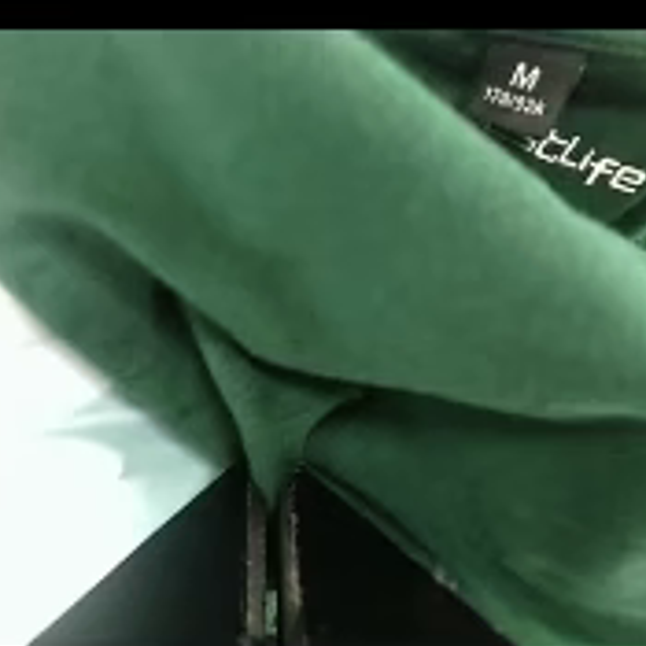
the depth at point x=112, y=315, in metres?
0.138 m
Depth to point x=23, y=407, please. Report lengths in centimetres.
14.3 cm
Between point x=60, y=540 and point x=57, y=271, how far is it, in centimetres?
5.4 cm
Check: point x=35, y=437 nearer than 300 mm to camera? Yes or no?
Yes
